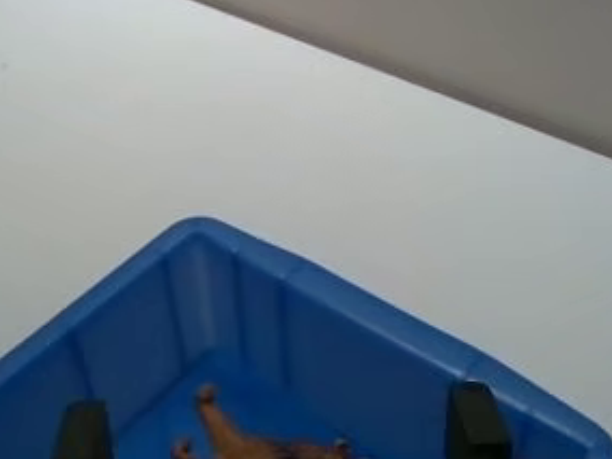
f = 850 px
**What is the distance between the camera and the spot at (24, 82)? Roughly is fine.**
535 mm

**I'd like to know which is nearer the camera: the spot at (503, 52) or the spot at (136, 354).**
The spot at (136, 354)

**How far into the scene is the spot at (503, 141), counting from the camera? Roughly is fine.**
479 mm

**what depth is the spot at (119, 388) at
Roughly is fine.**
327 mm

